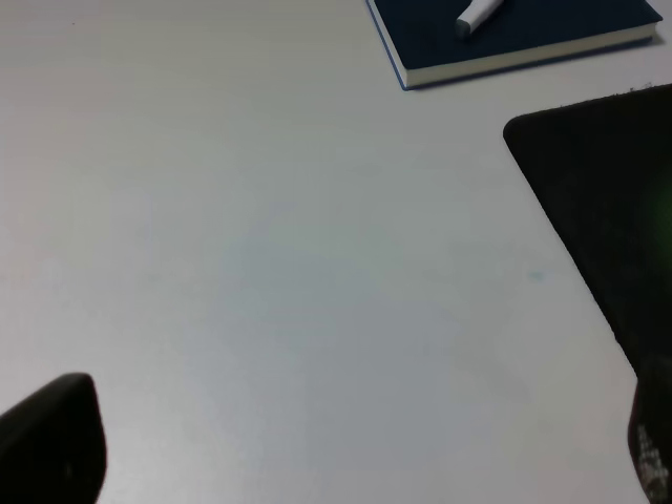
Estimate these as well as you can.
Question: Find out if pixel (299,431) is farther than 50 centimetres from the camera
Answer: no

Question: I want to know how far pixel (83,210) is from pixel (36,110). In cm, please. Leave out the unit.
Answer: 11.1

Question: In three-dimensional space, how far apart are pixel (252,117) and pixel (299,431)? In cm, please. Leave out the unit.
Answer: 24.6

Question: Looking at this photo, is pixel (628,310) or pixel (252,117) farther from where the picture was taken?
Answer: pixel (252,117)

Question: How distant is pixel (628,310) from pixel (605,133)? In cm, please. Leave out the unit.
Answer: 14.4

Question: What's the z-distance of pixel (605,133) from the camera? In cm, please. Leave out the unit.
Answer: 46.8

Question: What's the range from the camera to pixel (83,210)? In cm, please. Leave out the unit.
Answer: 44.8

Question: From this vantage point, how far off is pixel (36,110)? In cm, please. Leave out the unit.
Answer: 50.1

